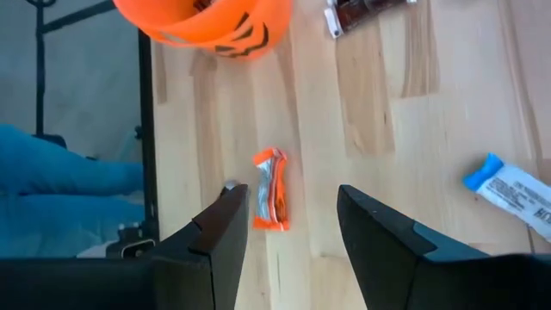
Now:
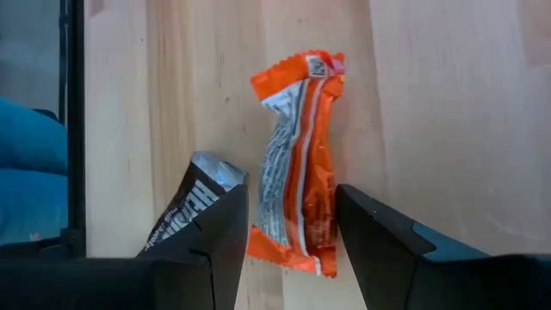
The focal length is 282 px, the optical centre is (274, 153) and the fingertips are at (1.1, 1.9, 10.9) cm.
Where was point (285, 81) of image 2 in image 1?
[265, 158]
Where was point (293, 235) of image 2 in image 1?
[271, 215]
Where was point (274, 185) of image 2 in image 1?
[263, 196]
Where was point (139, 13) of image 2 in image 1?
[190, 108]
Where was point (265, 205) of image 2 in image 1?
[260, 204]
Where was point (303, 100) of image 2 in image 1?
[272, 165]
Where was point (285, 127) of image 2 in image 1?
[266, 175]
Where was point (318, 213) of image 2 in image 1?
[280, 206]
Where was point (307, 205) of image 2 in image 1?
[276, 204]
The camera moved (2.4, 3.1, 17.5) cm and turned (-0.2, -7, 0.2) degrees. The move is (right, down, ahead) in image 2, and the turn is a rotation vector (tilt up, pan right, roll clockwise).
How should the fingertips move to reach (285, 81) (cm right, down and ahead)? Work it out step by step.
Same point in image 1: (265, 158)
Lens distortion: small
Corrected for the turn = (265, 158) rotated by (0.2, 7, -0.2) degrees = (300, 157)
Shift in y = 157 - 81 = 76 px
Pixels from centre = 157 - 153 = 4 px
Depth = (focal length × move down - pixels from centre × move ahead) / shift = (282 × 3.1 - 4 × 17.5) / 76 = (874.2 - 70) / 76 = 804.2 / 76 = 10.6 cm
Right of the camera = (x - centre x) × depth / focal length = (285 - 274) × 10.6 / 282 = 0.4 cm
Down from the camera = (y - centre y) × depth / focal length = (81 - 153) × 10.6 / 282 = -2.7 cm
From the fingertips = (right, down, depth) - fingertips = (0.4, -2.7, 10.6) - (1.1, 1.9, 10.9) = (-0.7, -4.6, -0.3) cm
Would the fingertips close on that exact spot? no
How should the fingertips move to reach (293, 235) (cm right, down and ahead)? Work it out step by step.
Same point in image 1: (271, 215)
Lens distortion: small
Corrected for the turn = (271, 215) rotated by (0.2, 7, -0.2) degrees = (306, 214)
Shift in y = 214 - 235 = -21 px
Pixels from centre = 214 - 153 = 61 px
Depth = (focal length × move down - pixels from centre × move ahead) / shift = (282 × 3.1 - 61 × 17.5) / (-21) = (874.2 - 1067.5) / (-21) = -193.3 / (-21) = 9.2 cm
Right of the camera = (x - centre x) × depth / focal length = (293 - 274) × 9.2 / 282 = 0.6 cm
Down from the camera = (y - centre y) × depth / focal length = (235 - 153) × 9.2 / 282 = 2.7 cm
From the fingertips = (right, down, depth) - fingertips = (0.6, 2.7, 9.2) - (1.1, 1.9, 10.9) = (-0.5, 0.8, -1.7) cm
Would the fingertips close on that exact spot? yes
